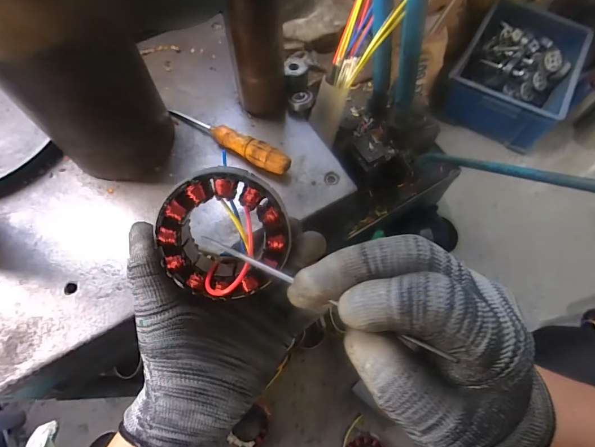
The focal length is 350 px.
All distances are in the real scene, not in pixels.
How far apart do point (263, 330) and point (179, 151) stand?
0.29 metres

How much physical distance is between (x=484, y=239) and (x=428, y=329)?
835 mm

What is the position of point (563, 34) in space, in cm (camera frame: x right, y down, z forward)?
(71.5, -50.6, 94.2)

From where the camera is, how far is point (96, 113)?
0.35 m

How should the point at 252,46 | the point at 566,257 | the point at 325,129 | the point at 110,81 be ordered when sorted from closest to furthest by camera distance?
1. the point at 110,81
2. the point at 252,46
3. the point at 325,129
4. the point at 566,257

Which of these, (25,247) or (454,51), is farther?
(454,51)

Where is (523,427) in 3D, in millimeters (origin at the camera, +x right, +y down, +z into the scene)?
(125, 113, 184)

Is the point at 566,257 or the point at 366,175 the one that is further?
the point at 566,257

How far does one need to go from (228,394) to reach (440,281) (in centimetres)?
16.7

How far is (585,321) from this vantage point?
2.281 ft

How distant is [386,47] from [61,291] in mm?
510

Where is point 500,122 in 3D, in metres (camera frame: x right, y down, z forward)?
(0.540, -0.267, 0.924)

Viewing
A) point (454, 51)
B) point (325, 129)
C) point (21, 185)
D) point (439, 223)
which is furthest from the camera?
point (454, 51)

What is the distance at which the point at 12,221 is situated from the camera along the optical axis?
41.6 centimetres

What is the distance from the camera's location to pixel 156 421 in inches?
8.59

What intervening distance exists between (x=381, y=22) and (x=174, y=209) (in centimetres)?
39.2

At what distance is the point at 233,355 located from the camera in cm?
24.0

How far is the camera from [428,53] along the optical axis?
2.908 ft

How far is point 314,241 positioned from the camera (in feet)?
0.79

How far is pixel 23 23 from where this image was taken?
255 millimetres

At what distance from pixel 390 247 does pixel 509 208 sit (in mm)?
849

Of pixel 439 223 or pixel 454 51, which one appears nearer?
pixel 439 223

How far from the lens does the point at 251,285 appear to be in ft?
0.79
